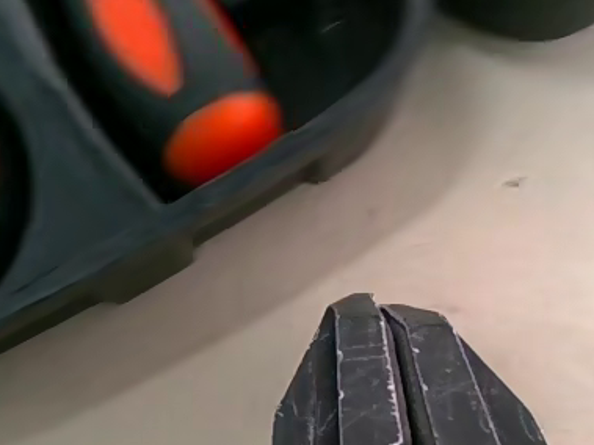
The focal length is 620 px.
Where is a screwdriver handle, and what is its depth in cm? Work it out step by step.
Position in the image: (163, 61)
Opposite edges: (92, 73), (216, 2)
Apparent size = √((216 − 92)² + (73 − 2)²) = 143 px
Real size ≈ 2.7 cm
Depth = focal length × real size ÷ apparent size = 620 × 2.7 ÷ 143 = 11.7 cm
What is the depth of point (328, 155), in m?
0.109
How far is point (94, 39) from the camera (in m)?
0.113
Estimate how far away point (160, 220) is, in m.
0.099
